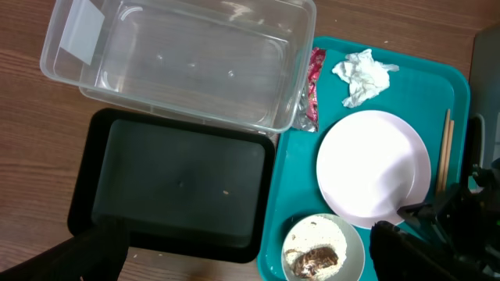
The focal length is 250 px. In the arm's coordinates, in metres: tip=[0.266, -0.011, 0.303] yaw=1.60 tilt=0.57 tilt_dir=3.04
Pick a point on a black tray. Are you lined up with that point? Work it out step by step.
Black tray: at (174, 176)
Going straight down, the gripper lands at: (233, 182)
Error right in the picture: about -0.092 m
Error up in the picture: about 0.010 m
Picture right, in the arm's axes = (cos(yaw), sin(yaw)) = (cos(1.60), sin(1.60)) = (-0.029, 1.000)
Picture up, in the arm's axes = (-sin(yaw), cos(yaw)) = (-1.000, -0.029)
Move = error right * picture right + error up * picture up = -0.092 * (-0.029, 1.000) + 0.010 * (-1.000, -0.029) = (-0.007, -0.092) m
New position = tip + move = (0.266, -0.011) + (-0.007, -0.092) = (0.259, -0.103) m
Length of the move = sqrt((-0.007)^2 + (-0.092)^2) = 0.092 m
Lined up (within 0.02 m)? 0.092 >= 0.02, so no
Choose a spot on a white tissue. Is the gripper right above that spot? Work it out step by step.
White tissue: at (360, 71)
Going straight down, the gripper lands at: (233, 182)
Error right in the picture: about 0.198 m
Error up in the picture: about 0.178 m
Picture right, in the arm's axes = (cos(yaw), sin(yaw)) = (cos(1.60), sin(1.60)) = (-0.029, 1.000)
Picture up, in the arm's axes = (-sin(yaw), cos(yaw)) = (-1.000, -0.029)
Move = error right * picture right + error up * picture up = 0.198 * (-0.029, 1.000) + 0.178 * (-1.000, -0.029) = (-0.184, 0.193) m
New position = tip + move = (0.266, -0.011) + (-0.184, 0.193) = (0.082, 0.182) m
Length of the move = sqrt((-0.184)^2 + 0.193^2) = 0.267 m
Lined up (within 0.02 m)? 0.267 >= 0.02, so no
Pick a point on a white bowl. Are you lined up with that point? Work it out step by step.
White bowl: at (356, 260)
Going straight down, the gripper lands at: (233, 182)
Error right in the picture: about 0.184 m
Error up in the picture: about -0.112 m
Picture right, in the arm's axes = (cos(yaw), sin(yaw)) = (cos(1.60), sin(1.60)) = (-0.029, 1.000)
Picture up, in the arm's axes = (-sin(yaw), cos(yaw)) = (-1.000, -0.029)
Move = error right * picture right + error up * picture up = 0.184 * (-0.029, 1.000) + (-0.112) * (-1.000, -0.029) = (0.107, 0.187) m
New position = tip + move = (0.266, -0.011) + (0.107, 0.187) = (0.373, 0.176) m
Length of the move = sqrt(0.107^2 + 0.187^2) = 0.215 m
Lined up (within 0.02 m)? 0.215 >= 0.02, so no
